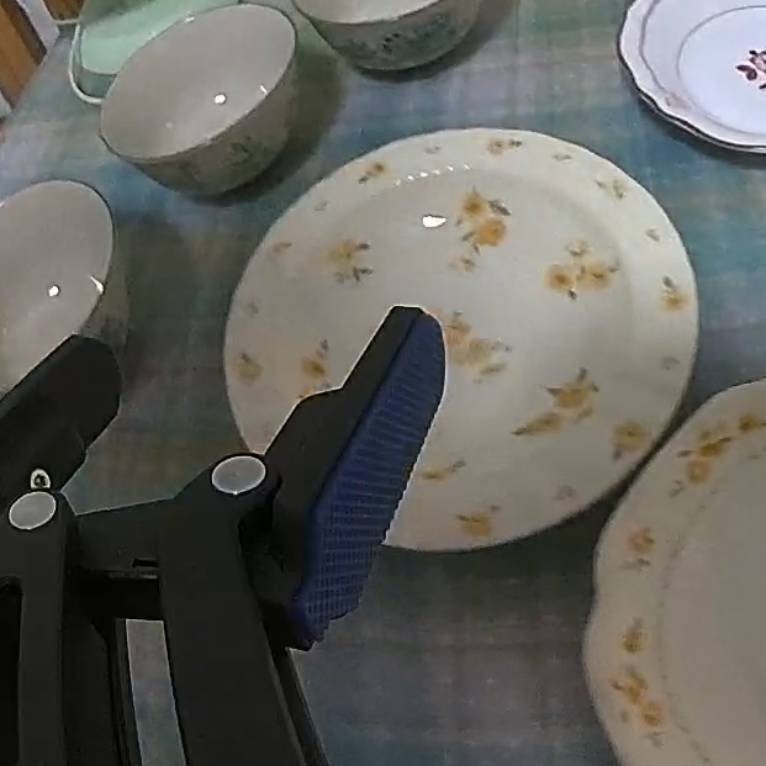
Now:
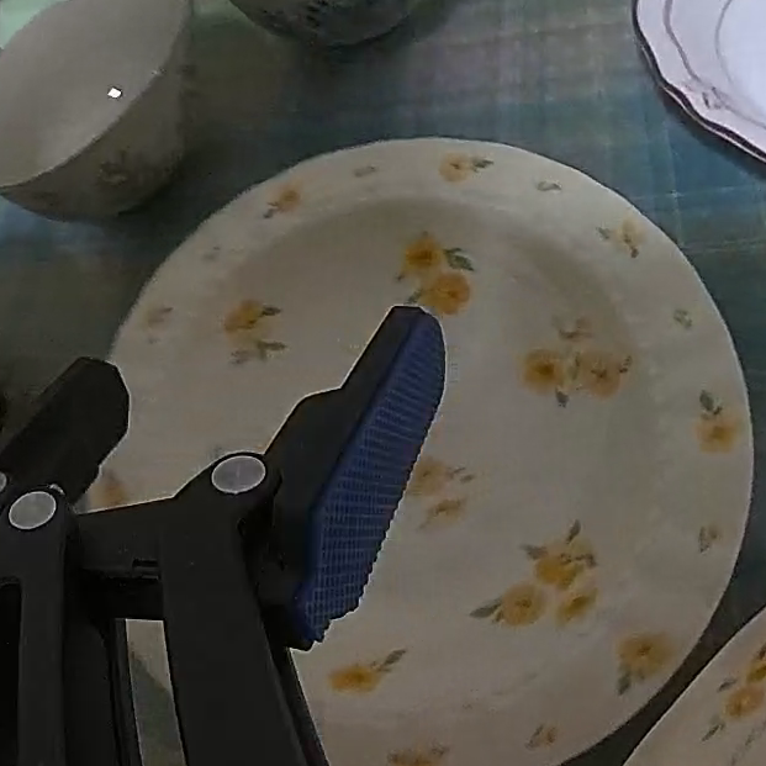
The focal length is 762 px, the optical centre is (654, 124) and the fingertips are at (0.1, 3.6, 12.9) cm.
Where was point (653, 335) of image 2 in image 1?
[634, 247]
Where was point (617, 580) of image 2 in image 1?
[610, 395]
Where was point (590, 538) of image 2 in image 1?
[592, 376]
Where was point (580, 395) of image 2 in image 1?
[584, 290]
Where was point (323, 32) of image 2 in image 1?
[392, 57]
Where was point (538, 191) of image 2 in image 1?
[555, 161]
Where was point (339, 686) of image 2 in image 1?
[423, 478]
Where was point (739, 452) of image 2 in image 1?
[689, 311]
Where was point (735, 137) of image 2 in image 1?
[689, 126]
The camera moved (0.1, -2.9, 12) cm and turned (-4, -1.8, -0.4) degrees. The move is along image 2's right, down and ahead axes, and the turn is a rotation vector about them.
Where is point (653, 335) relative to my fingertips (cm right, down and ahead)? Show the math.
In image 1: (634, 247)
Lens distortion: small
Corrected for the turn = (634, 247) rotated by (4, 1.8, 0.4) degrees = (657, 193)
Disparity in y = 193 − 335 = -142 px
Pixels from centre = 193 − 124 = 69 px
Depth = (focal length × move down − pixels from centre × move ahead) / disparity = (762 × (-2.9) − 69 × 12) / (-142) = (-2209.8 − 828) / (-142) = -3037.8 / (-142) = 21.4 cm
Right of the camera ≈ 0.0 cm
Down from the camera ≈ 6.1 cm
Offset = (right, down, depth) − fingertips = (0.0, 6.1, 21.4) − (0.1, 3.6, 12.9) = (-0.1, 2.5, 8.5) cm
Would closing now pinch that exact spot? no
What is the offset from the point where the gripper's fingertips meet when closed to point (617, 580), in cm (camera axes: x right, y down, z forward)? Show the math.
In image 1: (610, 395)
Lens distortion: too large to triangulate
Depth by eye ≈ 16.2 cm
Right of the camera ≈ -0.9 cm
Down from the camera ≈ 11.1 cm
Offset = (right, down, depth) − fingertips = (-0.9, 11.1, 16.2) − (0.1, 3.6, 12.9) = (-1.0, 7.5, 3.3) cm
Would closing now pinch that exact spot? no
